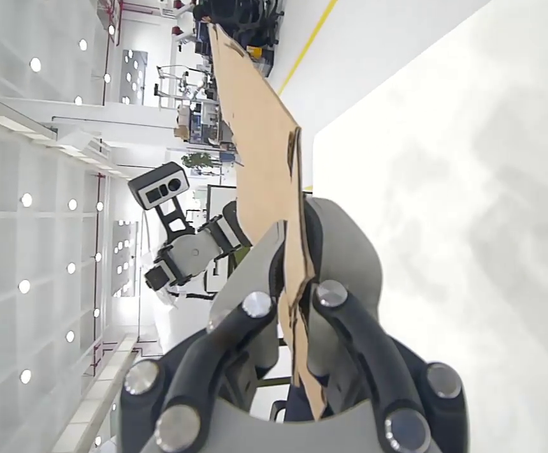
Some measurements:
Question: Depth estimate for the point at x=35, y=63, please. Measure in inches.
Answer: 192.2

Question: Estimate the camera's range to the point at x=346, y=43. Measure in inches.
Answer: 80.0

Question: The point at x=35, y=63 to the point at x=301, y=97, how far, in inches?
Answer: 185.3

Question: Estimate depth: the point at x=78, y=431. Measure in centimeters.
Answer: 525.4

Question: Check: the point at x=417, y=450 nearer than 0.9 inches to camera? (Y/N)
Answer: N

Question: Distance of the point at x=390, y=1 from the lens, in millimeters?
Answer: 1512

